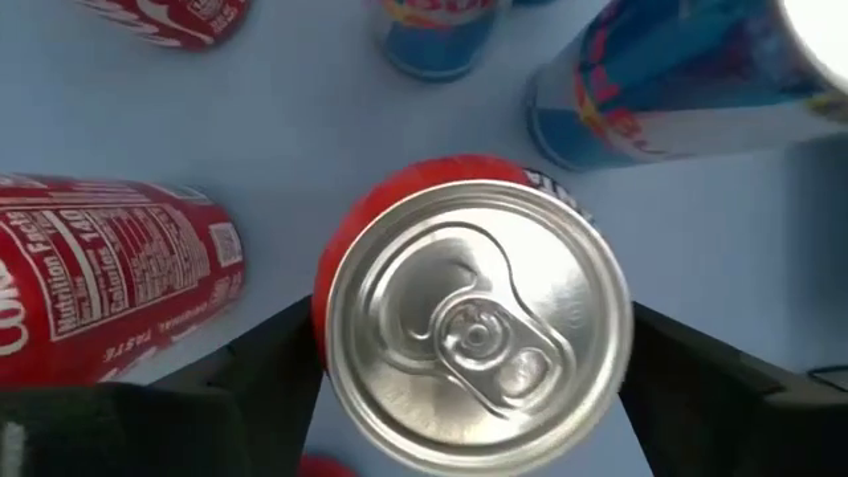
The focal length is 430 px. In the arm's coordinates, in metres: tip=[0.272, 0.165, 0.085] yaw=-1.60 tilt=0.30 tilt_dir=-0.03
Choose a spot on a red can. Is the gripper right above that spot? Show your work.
Red can: at (122, 263)
Where the gripper would land: (471, 312)
Error right in the image ~ -0.091 m
Error up in the image ~ 0.012 m
Image right, in the arm's axes = (cos(yaw), sin(yaw)) = (cos(-1.60), sin(-1.60)) = (-0.029, -1.000)
Image up, in the arm's axes = (-sin(yaw), cos(yaw)) = (1.000, -0.029)
Move = error right * image right + error up * image up = -0.091 * (-0.029, -1.000) + 0.012 * (1.000, -0.029) = (0.015, 0.091) m
Goal = tip + move = (0.272, 0.165) + (0.015, 0.091) = (0.287, 0.256) m
Length of the move = sqrt(0.015**2 + 0.091**2) = 0.092 m
Lined up (within 0.02 m)? 0.092 >= 0.02, so no
